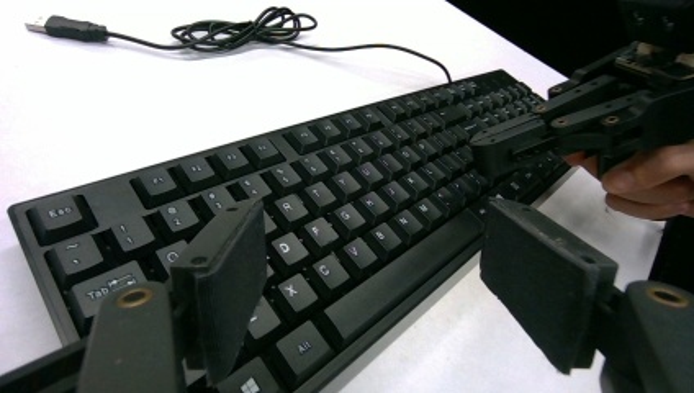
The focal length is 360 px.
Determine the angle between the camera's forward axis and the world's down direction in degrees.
About 45°

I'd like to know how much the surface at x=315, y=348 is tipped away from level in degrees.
About 3°

